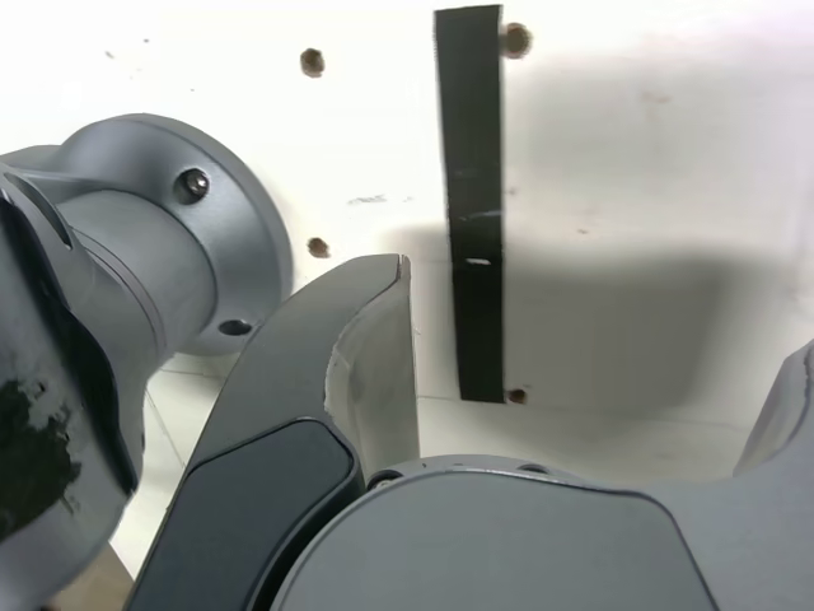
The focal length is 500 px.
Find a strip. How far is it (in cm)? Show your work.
Position in the image: (473, 204)
Endpoints: (446, 206), (501, 203)
Span in pixels = sqrt((501 - 446)^2 + (206 - 203)^2) = 55 px
Physical span ≈ 1.9 cm
Depth = focal length * physical span / span in pixels = 500 * 1.9 / 55 = 17.3 cm
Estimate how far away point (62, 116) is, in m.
0.193
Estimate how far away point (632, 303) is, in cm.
17.8
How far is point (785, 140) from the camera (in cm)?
14.0
